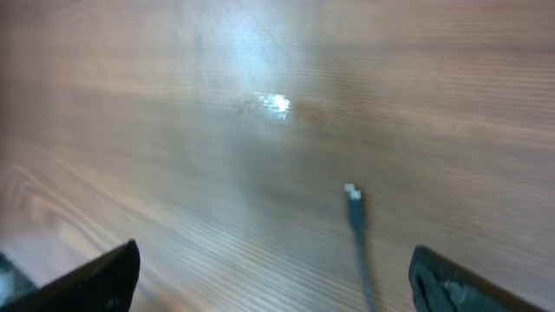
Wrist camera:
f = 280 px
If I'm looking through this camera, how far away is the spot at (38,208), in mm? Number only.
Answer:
544
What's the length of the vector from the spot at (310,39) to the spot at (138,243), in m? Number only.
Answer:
0.332
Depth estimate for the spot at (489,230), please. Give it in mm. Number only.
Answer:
173
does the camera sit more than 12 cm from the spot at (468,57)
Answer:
yes
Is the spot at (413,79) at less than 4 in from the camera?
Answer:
no
